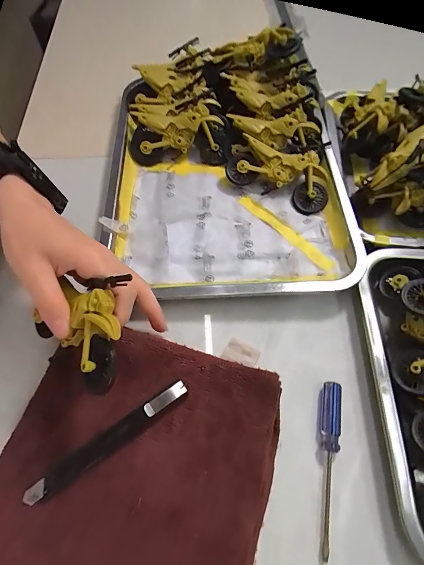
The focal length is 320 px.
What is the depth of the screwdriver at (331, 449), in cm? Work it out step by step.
Edges: (331, 381), (326, 564)
Physical size across the view ≈ 14.1 cm
Size in pixels = √((331 − 326)² + (564 − 381)²) = 183 px
Depth = focal length × physical size / size in pixels = 320 × 14.1 / 183 = 24.7 cm
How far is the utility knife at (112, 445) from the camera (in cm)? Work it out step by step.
Edges: (23, 502), (186, 386)
Physical size across the view ≈ 15.2 cm
Size in pixels = √((186 − 23)² + (502 − 386)²) = 200 px
Depth = focal length × physical size / size in pixels = 320 × 15.2 / 200 = 24.3 cm
